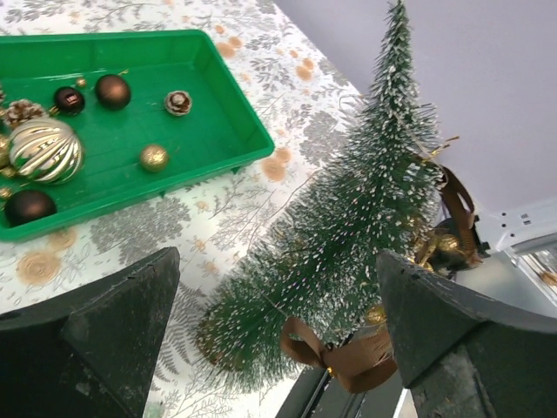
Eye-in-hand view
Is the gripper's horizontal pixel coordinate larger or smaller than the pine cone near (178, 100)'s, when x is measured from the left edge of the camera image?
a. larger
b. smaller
a.
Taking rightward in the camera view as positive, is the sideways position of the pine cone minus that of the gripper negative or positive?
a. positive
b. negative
b.
